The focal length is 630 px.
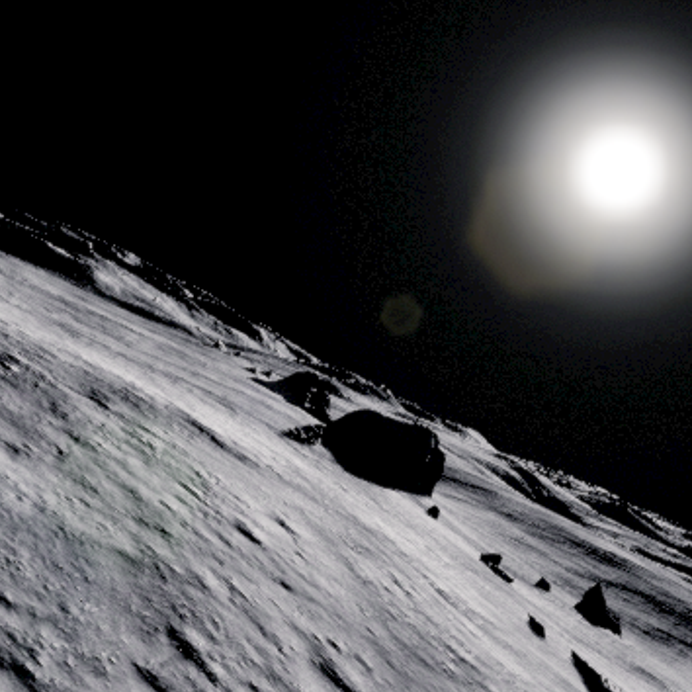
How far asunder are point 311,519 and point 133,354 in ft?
109

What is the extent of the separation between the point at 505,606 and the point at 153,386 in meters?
22.9

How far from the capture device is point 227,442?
28787 mm

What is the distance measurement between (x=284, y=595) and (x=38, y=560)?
20.5ft

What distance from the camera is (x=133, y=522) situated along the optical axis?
1340 centimetres

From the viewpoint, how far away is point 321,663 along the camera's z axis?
12469 mm

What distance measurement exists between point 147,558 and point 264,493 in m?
10.4

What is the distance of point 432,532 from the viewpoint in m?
44.5

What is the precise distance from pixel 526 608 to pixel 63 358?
1223 inches

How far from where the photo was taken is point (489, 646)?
22.1m

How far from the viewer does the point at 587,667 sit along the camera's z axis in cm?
3242

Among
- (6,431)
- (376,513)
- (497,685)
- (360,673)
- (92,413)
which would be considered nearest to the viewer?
(360,673)

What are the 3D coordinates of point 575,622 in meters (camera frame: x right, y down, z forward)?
(19.89, 24.14, 53.98)

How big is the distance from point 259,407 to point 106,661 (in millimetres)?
47101

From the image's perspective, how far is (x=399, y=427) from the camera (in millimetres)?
68407

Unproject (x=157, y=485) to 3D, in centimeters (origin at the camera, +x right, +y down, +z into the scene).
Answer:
(-505, 379, 1663)

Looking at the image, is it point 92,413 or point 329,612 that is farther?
point 92,413

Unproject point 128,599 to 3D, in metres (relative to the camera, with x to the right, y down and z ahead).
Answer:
(-3.67, 4.28, 10.42)

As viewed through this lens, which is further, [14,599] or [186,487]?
[186,487]

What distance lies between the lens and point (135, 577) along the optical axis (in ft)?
36.6

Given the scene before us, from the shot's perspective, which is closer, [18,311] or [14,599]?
[14,599]

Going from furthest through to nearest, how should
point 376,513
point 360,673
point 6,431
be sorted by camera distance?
point 376,513
point 6,431
point 360,673

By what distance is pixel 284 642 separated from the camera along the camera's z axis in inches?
484
